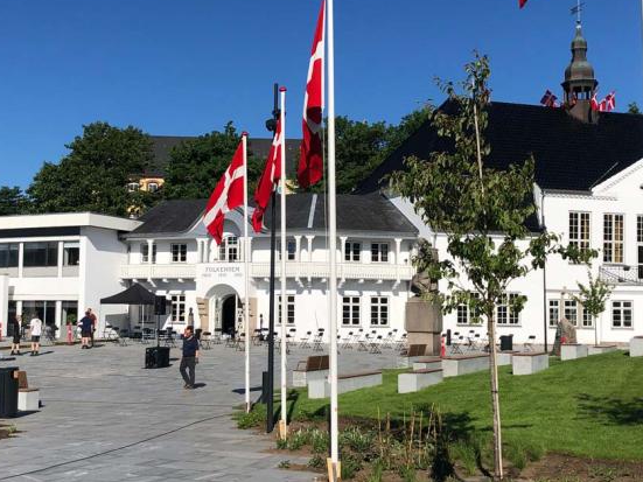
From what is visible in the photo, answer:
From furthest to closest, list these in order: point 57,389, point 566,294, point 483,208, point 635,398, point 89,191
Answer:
point 89,191, point 566,294, point 57,389, point 635,398, point 483,208

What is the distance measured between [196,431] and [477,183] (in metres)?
8.26

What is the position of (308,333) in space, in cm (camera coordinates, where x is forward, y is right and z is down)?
(4749, -73, 517)

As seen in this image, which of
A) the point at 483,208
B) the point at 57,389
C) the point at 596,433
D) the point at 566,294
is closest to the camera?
the point at 483,208

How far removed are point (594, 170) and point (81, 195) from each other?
40.1m

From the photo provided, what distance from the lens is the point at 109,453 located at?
46.1ft

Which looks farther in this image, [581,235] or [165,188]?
[165,188]

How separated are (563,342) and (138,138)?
50.3 m

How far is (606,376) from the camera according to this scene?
19.4 metres

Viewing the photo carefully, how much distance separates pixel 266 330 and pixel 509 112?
1986 centimetres

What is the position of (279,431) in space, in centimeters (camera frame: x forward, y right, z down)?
(1510, -75, 339)

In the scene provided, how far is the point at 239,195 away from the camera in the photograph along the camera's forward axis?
17.2m

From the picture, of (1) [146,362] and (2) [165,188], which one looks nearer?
(1) [146,362]

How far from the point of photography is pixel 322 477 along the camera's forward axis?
39.3ft

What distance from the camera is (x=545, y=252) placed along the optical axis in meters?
12.0

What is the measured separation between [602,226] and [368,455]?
3856 centimetres

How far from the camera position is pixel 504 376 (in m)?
21.5

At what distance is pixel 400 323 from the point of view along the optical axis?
49136 millimetres

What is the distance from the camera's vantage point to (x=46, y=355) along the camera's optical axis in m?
36.8

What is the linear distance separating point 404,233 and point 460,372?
88.9 feet

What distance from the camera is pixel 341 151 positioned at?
71232 millimetres

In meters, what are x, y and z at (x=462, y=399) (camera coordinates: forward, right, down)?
(17.80, 2.93, 3.30)

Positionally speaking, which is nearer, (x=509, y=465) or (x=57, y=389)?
(x=509, y=465)
